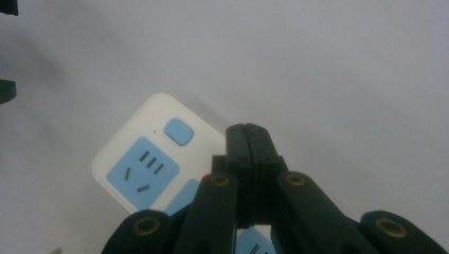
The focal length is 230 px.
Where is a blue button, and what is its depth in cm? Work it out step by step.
Location: (178, 130)
Endpoints: (168, 123), (188, 140)
Size in the image = √((188 - 168)² + (140 - 123)²) = 26 px
Real size ≈ 1.7 cm
Distance = focal length × real size / size in the image = 230 × 1.7 / 26 = 15.0 cm
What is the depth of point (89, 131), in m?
0.180
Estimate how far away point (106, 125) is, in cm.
18.1
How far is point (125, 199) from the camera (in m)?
0.137
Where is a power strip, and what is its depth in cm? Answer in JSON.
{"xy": [143, 163], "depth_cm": 14.2}
